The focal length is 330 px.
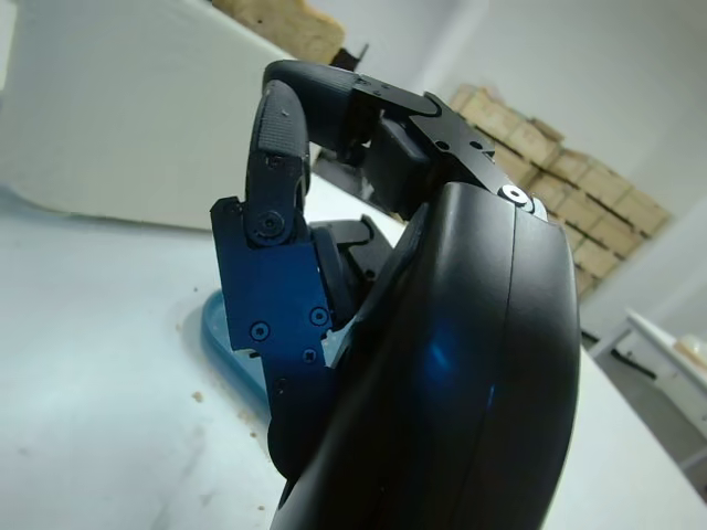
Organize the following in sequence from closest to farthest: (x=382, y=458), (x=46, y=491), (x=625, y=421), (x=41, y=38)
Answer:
(x=382, y=458) → (x=46, y=491) → (x=41, y=38) → (x=625, y=421)

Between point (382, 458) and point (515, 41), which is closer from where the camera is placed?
point (382, 458)

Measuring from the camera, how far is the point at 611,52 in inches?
87.63

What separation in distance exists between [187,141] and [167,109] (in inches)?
0.97

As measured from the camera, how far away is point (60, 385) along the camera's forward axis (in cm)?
14.6

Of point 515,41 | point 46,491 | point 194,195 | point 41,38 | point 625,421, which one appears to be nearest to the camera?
point 46,491

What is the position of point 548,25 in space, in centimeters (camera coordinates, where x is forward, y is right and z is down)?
(222.6, 138.7, -159.7)

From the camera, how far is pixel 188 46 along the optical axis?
0.665ft

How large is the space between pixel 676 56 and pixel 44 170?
11.140 feet

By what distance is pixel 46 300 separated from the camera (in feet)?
0.564

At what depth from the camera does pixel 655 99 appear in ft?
7.497

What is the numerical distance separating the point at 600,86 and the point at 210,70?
304.6cm

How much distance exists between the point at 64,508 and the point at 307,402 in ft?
0.399

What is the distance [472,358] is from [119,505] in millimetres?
154

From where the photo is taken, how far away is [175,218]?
0.266m

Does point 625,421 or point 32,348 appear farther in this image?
point 625,421

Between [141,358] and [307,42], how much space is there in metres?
0.269

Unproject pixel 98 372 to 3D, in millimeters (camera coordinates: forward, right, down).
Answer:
(159, -118, 54)

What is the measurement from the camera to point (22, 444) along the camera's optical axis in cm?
12.4

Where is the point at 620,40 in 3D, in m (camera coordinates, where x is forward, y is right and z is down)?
(2.184, 1.865, -1.492)

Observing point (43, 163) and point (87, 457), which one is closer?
point (87, 457)

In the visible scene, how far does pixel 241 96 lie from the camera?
0.240 meters

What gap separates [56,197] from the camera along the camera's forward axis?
210 mm
